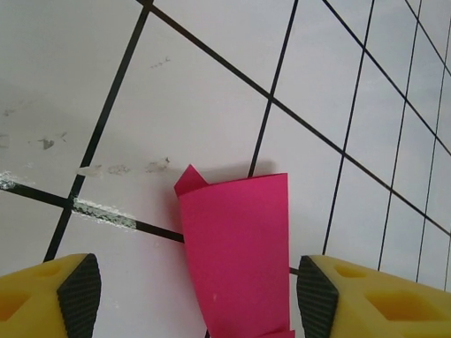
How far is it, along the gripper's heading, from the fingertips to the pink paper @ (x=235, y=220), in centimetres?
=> 8.5 centimetres
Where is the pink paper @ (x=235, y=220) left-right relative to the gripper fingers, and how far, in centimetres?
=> right 2.1 centimetres
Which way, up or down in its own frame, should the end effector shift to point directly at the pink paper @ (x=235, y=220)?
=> down
